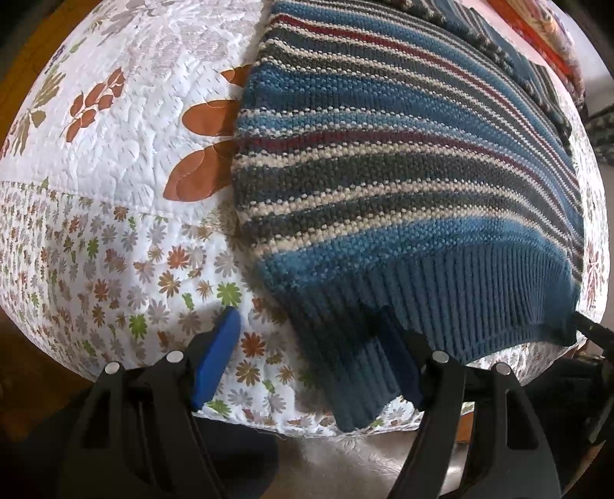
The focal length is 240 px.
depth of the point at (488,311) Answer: About 12.9cm
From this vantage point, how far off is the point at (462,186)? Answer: About 12.5cm
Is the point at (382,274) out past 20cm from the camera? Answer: No
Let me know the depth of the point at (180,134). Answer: About 11.5cm
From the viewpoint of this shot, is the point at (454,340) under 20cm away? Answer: Yes
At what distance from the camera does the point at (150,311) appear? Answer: About 10.6cm
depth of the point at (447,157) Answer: About 12.4cm
